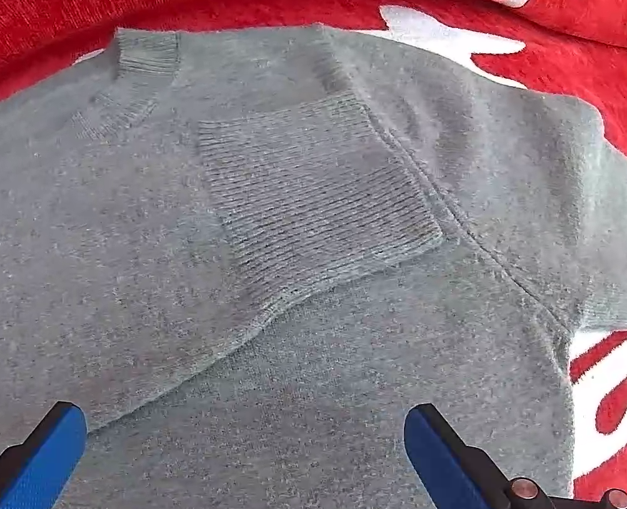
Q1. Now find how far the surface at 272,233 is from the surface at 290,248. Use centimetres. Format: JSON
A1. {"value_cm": 1.0}

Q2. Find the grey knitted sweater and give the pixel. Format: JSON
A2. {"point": [129, 293]}

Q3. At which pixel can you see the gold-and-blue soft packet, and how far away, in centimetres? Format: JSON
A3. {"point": null, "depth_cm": null}

